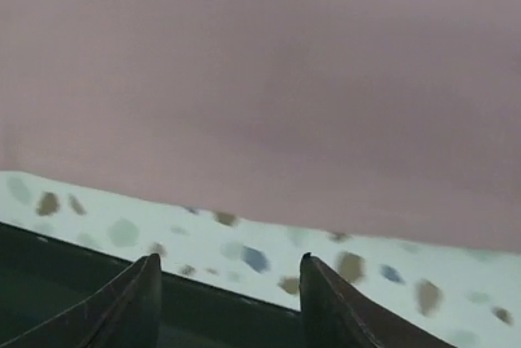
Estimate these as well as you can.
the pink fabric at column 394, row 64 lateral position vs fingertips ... right by 6.9 centimeters
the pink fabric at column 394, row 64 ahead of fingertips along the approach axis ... 10.2 centimeters
